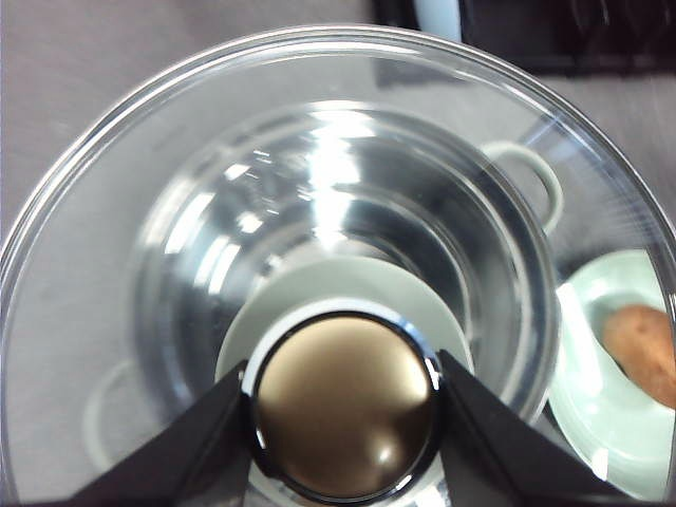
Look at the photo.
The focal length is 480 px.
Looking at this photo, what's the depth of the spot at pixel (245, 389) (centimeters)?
10.7 cm
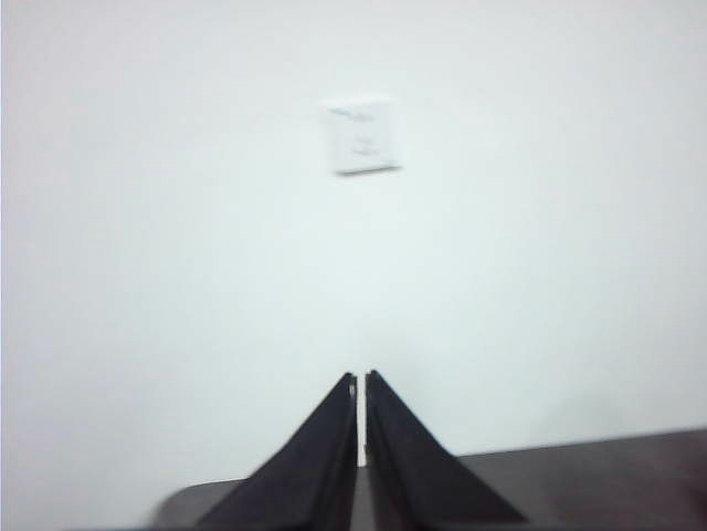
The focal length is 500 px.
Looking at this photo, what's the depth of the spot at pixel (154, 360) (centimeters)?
77.8 cm
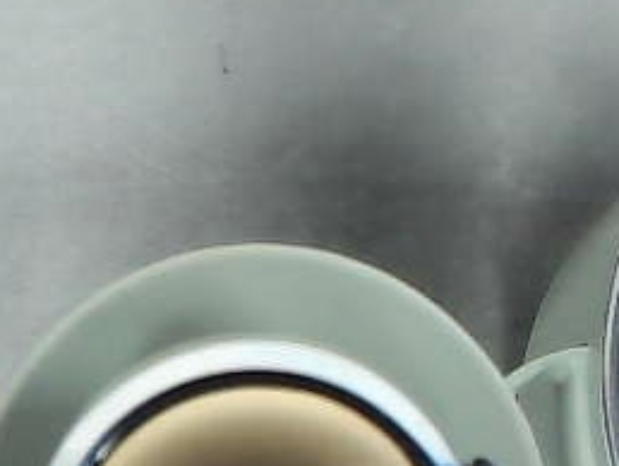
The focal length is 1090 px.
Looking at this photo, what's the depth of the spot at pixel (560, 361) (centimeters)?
31.6 cm
